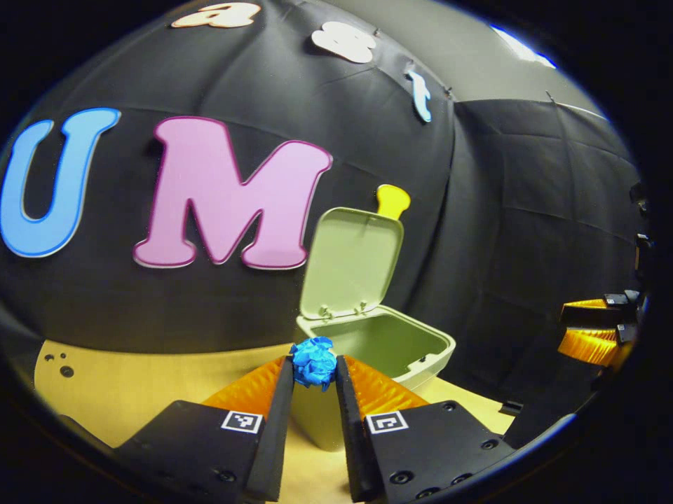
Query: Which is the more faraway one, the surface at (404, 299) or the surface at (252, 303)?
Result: The surface at (404, 299), by depth.
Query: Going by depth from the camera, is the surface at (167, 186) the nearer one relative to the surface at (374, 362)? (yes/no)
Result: Yes
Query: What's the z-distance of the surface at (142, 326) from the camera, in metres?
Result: 0.308 m from the camera.
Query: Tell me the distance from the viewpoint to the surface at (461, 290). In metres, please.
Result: 0.875 m from the camera.
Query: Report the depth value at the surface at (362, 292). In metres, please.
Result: The camera is 0.423 m from the surface at (362, 292).
